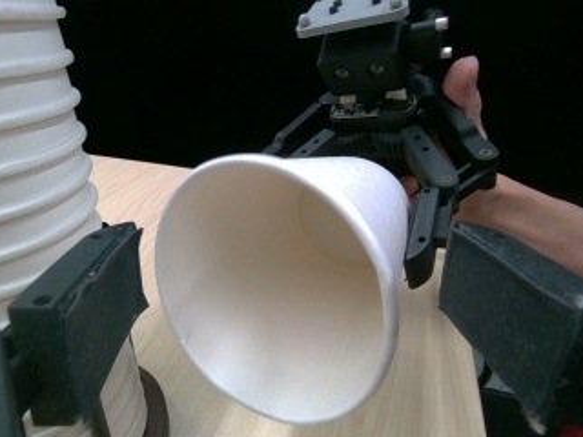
> Along the viewing direction, how far away is the spot at pixel (20,215)? (in millimeters) Just the number.
118
> How far is it from the spot at pixel (15,179) over to the spot at pixel (20,215)? (in millimeters) Just the number.
12
> Depth of the spot at pixel (339,201) from the viewer? (in millimeters) Just the number.
104
> Would the spot at pixel (447,417) be farther from the viewpoint than the spot at pixel (26,272)? (Y/N)
Y
> What is the direct line distance between the spot at pixel (163,416) and the spot at pixel (26,272)? (in millimeters) Just the number.
136
